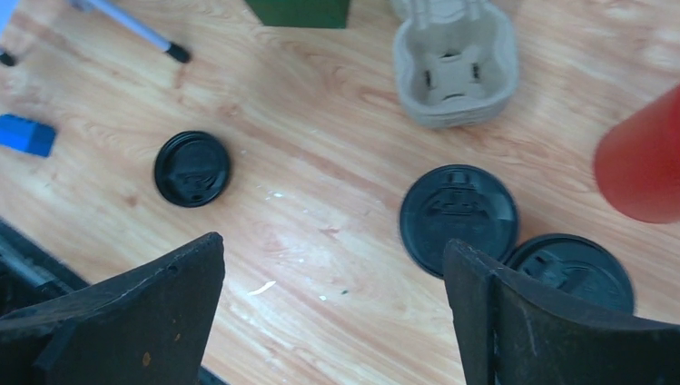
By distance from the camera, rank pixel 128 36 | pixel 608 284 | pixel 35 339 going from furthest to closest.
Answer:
pixel 128 36 > pixel 608 284 > pixel 35 339

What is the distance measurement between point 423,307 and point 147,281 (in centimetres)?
34.1

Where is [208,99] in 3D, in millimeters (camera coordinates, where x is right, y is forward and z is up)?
(-164, 491, 117)

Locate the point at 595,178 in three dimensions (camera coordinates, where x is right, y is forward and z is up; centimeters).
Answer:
(25.0, 37.3, 1.4)

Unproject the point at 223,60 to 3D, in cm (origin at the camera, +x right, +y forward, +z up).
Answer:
(-14.6, 49.4, 16.7)

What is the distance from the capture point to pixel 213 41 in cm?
50.1

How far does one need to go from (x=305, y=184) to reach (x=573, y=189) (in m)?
0.28

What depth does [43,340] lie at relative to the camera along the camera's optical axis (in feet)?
0.20

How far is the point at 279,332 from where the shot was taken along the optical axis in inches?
16.82

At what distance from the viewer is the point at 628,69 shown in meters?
0.38

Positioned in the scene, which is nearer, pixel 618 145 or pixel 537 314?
pixel 537 314

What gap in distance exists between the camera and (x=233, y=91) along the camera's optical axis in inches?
19.05

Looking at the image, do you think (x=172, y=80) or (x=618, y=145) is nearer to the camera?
(x=618, y=145)

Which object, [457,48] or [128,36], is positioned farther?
[128,36]

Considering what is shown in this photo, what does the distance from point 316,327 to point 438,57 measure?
308 mm

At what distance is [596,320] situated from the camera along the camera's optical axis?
0.07 m

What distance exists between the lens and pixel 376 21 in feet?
1.49

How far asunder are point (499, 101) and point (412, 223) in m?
0.14

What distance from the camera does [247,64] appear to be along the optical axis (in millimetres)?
485

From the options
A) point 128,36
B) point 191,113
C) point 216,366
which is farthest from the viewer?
point 128,36

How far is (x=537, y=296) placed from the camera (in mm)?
84

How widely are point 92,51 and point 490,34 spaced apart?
523mm

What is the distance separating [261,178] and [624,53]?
405mm
